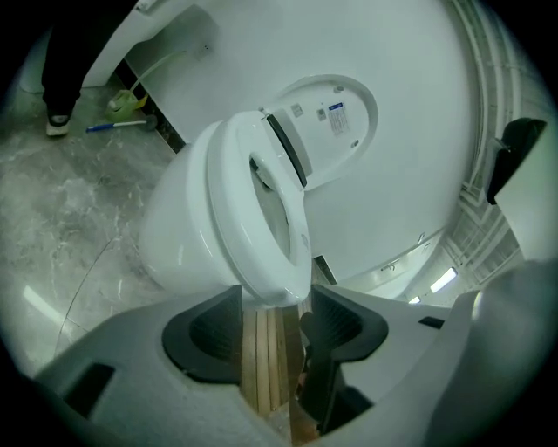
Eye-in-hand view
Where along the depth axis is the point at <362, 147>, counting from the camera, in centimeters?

About 53 cm

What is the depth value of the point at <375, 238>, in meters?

About 1.08 m

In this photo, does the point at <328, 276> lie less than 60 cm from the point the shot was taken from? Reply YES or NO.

NO

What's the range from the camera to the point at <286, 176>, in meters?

About 0.42 m

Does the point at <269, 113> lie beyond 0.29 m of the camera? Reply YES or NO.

YES

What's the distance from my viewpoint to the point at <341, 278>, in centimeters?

About 154 cm

